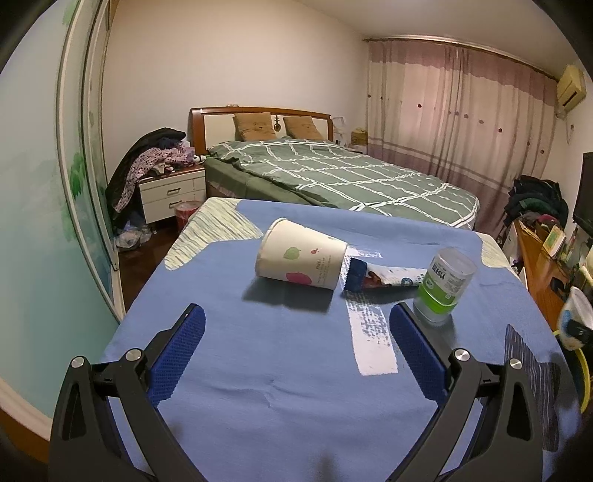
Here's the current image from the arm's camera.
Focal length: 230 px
- does the blue tablecloth at 259,370 sit closer to the lens than pixel 459,115 does
Yes or no?
- yes
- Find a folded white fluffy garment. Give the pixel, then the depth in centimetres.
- not in the image
- Given pixel 311,395 and pixel 408,119, return the one closer to the camera.
- pixel 311,395
